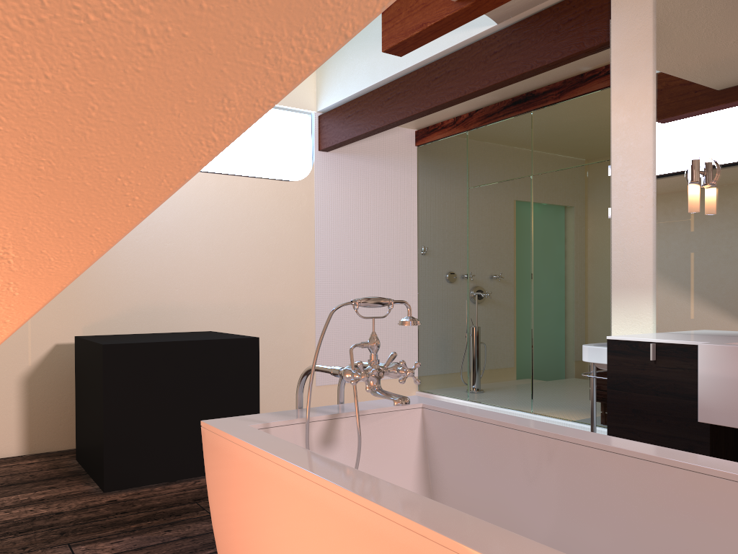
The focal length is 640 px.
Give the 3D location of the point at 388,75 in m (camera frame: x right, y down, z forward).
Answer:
(0.14, -1.58, 4.45)

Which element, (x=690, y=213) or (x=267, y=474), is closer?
(x=267, y=474)

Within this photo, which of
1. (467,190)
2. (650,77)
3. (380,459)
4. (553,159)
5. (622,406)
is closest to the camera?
(380,459)

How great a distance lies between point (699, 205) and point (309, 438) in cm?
181

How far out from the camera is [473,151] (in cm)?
524

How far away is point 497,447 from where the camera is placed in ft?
6.10

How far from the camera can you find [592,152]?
4288 mm

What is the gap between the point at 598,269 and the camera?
4.24 m

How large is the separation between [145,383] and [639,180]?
264 cm

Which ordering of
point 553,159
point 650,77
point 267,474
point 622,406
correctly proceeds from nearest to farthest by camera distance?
point 267,474, point 622,406, point 650,77, point 553,159

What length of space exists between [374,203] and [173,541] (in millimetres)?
3557

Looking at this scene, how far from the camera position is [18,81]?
48 centimetres

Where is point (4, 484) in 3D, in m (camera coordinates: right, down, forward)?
(-1.98, 0.99, 3.46)

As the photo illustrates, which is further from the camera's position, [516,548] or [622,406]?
[622,406]

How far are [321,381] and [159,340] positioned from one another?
1.98 meters

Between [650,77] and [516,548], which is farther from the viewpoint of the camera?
[650,77]

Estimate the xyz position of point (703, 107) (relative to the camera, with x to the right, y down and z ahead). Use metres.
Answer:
(1.37, -0.80, 2.60)

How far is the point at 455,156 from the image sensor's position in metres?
5.41

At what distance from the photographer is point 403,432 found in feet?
6.87

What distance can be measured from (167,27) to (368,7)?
157 millimetres

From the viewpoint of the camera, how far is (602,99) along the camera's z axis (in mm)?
4236

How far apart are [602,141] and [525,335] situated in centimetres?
147

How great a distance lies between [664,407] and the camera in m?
2.37
